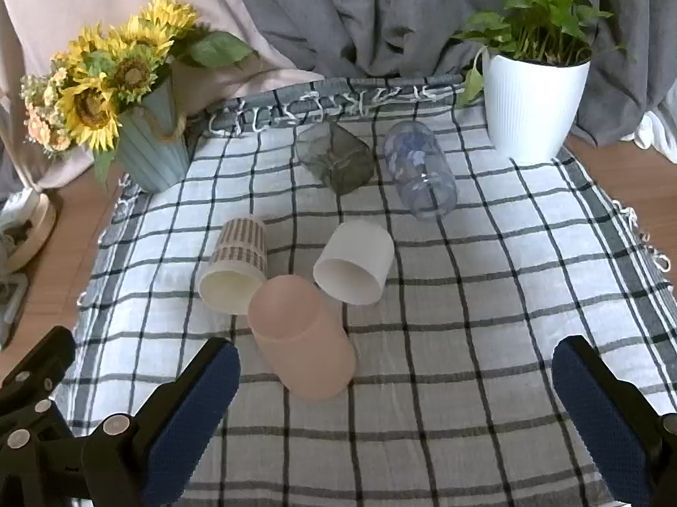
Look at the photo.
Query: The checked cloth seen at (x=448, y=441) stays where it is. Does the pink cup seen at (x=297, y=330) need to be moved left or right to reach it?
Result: right
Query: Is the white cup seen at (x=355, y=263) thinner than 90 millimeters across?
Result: yes
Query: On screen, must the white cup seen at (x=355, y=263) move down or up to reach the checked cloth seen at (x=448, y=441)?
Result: down
